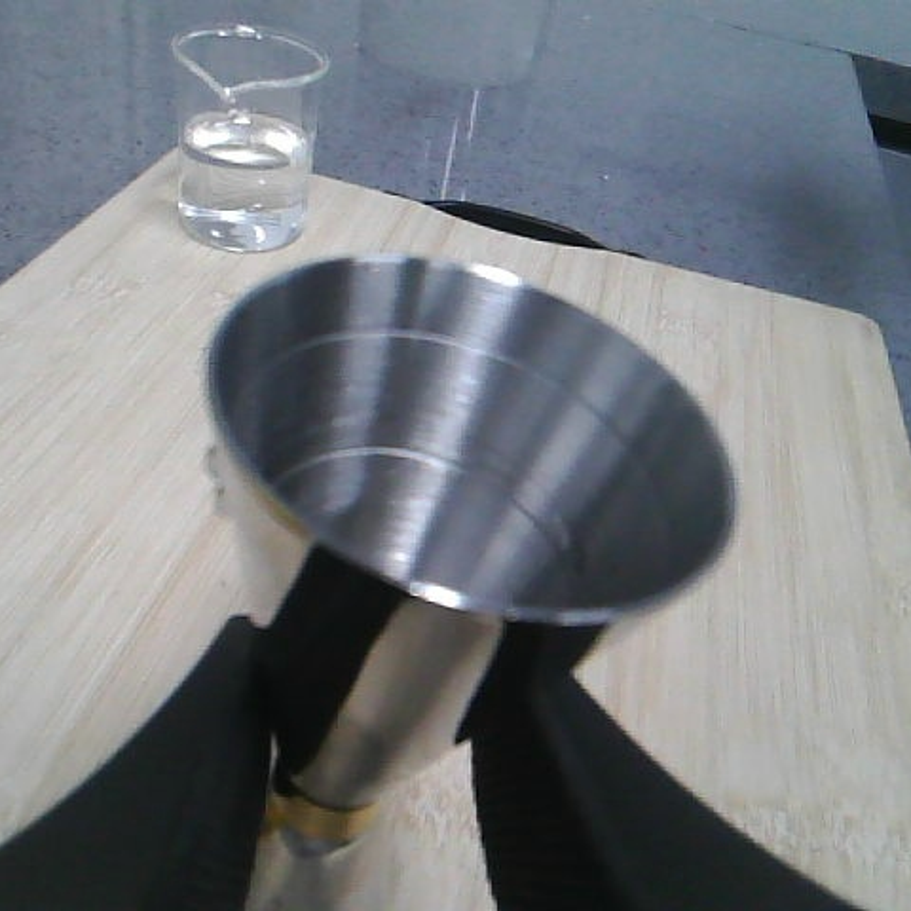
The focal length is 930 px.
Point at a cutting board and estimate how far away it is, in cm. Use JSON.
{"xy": [6, 570], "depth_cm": 20.7}
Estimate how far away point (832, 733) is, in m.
0.205
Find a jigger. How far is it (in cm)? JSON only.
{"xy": [462, 469], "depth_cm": 11.1}
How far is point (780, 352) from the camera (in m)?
0.323
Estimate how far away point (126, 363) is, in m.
0.268
